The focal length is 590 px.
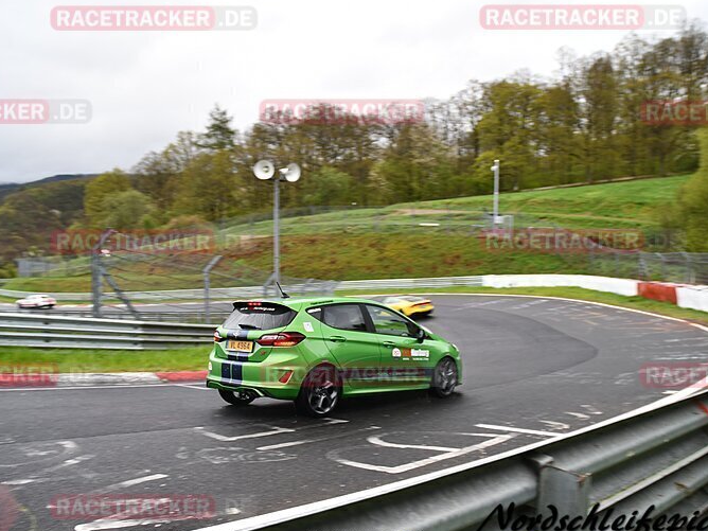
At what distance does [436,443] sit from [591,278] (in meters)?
29.2

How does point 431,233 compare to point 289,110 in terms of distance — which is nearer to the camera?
point 431,233

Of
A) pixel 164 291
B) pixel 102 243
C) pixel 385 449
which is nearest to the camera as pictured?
pixel 385 449

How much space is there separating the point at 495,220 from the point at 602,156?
37.1 meters

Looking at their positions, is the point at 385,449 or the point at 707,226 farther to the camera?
the point at 707,226

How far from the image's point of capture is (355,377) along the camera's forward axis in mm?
8487

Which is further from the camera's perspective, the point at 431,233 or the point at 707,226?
the point at 431,233

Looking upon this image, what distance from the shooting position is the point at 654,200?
6351cm

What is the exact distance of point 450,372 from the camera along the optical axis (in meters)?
9.92

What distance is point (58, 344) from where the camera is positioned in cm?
1193

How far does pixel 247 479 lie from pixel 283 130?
236ft

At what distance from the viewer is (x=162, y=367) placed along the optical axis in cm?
1181

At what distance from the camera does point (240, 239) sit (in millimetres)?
52762

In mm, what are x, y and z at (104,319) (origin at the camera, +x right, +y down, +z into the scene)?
(-5385, 1167, 12852)

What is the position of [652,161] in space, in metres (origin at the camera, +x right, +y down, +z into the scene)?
(38.98, -13.57, 76.61)

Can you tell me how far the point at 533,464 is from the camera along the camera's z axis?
258 cm

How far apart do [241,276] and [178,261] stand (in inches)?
77.4

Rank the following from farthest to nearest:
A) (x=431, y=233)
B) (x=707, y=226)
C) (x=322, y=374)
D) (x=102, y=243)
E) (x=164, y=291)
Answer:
1. (x=431, y=233)
2. (x=707, y=226)
3. (x=164, y=291)
4. (x=102, y=243)
5. (x=322, y=374)

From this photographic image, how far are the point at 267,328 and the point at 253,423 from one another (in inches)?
49.5

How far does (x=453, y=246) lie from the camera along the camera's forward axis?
163 ft

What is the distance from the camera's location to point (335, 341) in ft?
27.2

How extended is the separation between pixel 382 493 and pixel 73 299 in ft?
84.6

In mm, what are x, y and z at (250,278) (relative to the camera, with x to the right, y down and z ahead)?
(-3345, 412, 19202)
